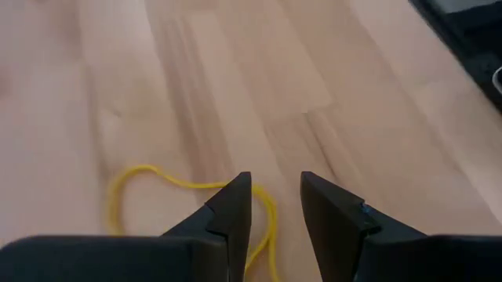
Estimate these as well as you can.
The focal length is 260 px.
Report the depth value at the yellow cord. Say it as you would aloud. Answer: Thirteen centimetres
